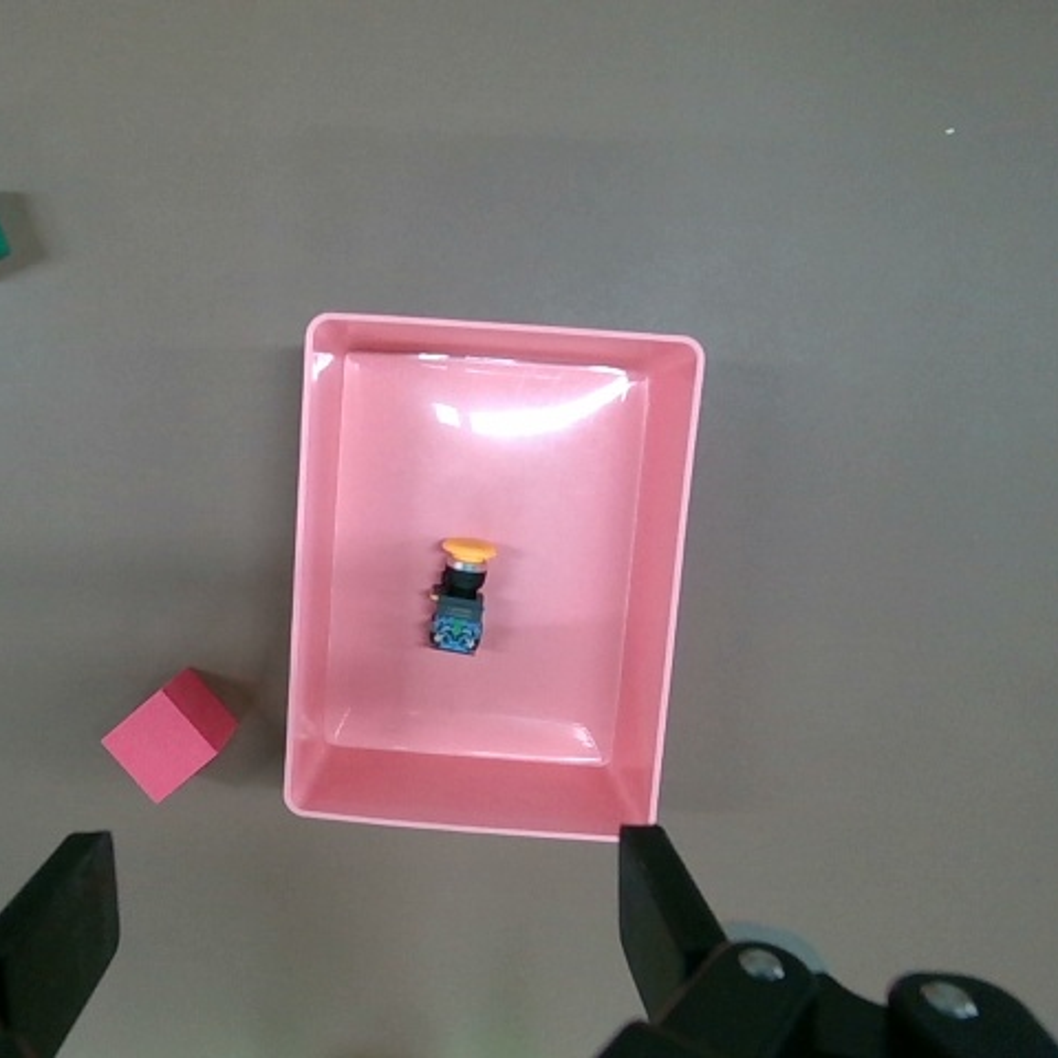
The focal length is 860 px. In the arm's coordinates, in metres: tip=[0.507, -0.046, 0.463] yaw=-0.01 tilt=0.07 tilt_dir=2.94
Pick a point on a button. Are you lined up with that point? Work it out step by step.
Button: pixel (463, 598)
Spot straight below the gripper: (444, 547)
Offset right in the image: about 0.014 m
Offset up in the image: about -0.032 m
Image right, in the arm's axes = (cos(yaw), sin(yaw)) = (cos(-0.01), sin(-0.01)) = (1.000, -0.010)
Image up, in the arm's axes = (-sin(yaw), cos(yaw)) = (0.010, 1.000)
Move = offset right * image right + offset up * image up = 0.014 * (1.000, -0.010) + (-0.032) * (0.010, 1.000) = (0.014, -0.032) m
New position = tip + move = (0.507, -0.046) + (0.014, -0.032) = (0.521, -0.078) m
Length of the move = sqrt(0.014^2 + (-0.032)^2) = 0.035 m
Lined up (within 0.02 m)? 0.035 >= 0.02, so no
